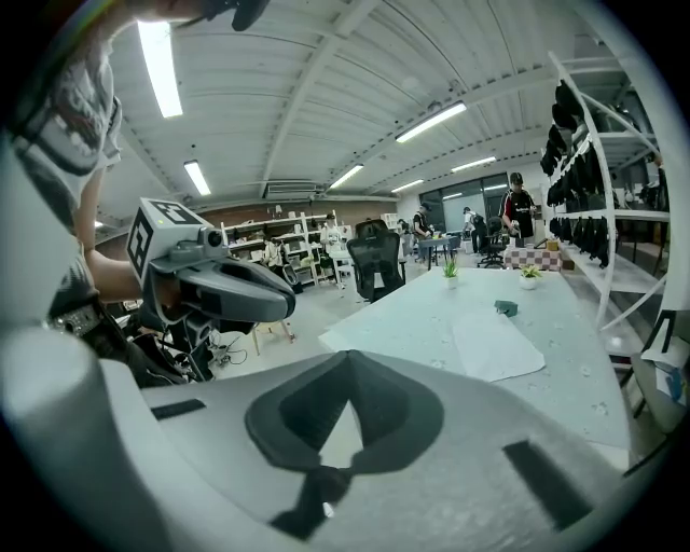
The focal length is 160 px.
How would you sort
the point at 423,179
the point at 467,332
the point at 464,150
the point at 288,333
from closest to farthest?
the point at 467,332, the point at 288,333, the point at 464,150, the point at 423,179

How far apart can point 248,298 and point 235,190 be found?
4.806 metres

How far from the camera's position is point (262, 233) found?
12.022 ft

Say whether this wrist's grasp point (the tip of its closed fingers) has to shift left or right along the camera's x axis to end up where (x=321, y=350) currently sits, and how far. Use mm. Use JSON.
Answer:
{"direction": "left", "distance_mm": 247}

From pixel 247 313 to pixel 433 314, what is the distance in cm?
44.4

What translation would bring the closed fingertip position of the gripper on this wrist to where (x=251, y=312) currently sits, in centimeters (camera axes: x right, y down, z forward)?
(-7.3, -1.7, 1.6)

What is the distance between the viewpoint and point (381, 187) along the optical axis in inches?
193.82

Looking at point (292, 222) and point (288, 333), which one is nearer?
point (288, 333)

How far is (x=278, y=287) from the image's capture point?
5.88 inches

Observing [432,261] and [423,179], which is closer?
[432,261]

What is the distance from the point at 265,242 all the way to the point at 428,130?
160.43 inches

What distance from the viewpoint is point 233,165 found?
251.4cm

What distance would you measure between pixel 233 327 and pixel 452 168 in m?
5.631

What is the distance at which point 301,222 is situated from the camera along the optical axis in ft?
14.012

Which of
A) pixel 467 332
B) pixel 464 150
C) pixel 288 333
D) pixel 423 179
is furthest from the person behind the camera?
pixel 423 179

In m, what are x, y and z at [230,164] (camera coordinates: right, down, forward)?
(-2.271, -2.058, 2.438)

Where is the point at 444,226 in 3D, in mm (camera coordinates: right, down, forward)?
(3392, -1472, 5007)

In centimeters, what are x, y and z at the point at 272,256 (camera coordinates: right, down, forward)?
(-150.2, -27.4, 311.2)

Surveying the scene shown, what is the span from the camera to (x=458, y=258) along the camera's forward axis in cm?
429.0

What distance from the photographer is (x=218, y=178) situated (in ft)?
8.942

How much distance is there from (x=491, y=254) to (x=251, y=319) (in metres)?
4.486

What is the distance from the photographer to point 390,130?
242.6 cm

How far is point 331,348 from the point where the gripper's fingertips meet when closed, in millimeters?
282

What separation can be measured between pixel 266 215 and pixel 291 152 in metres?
1.935

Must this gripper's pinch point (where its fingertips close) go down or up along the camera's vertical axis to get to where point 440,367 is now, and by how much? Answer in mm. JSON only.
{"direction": "down", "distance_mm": 116}

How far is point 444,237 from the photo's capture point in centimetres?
322.2

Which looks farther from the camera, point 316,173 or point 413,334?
point 316,173
